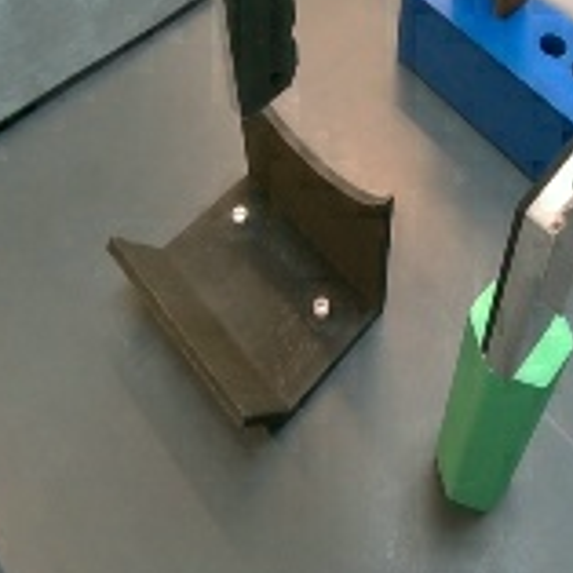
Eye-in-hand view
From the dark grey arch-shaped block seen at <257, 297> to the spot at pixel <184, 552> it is 115 millimeters.
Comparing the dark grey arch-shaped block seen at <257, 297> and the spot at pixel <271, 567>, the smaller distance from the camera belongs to the spot at pixel <271, 567>.
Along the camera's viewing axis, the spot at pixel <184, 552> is 285 millimeters out.
